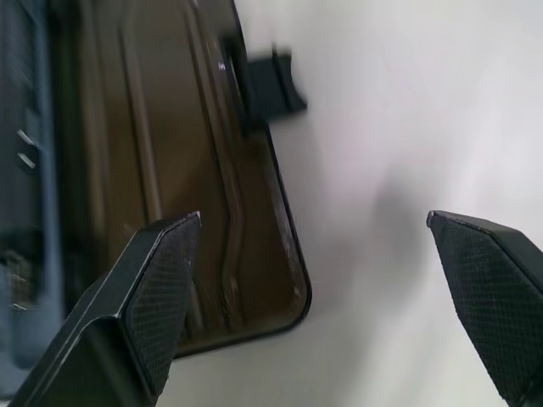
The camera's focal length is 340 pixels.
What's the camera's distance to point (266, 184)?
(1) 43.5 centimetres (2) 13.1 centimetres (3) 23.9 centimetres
(2)
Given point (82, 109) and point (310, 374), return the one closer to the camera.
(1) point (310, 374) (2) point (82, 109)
(1)
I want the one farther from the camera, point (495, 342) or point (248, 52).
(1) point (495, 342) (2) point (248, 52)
(2)
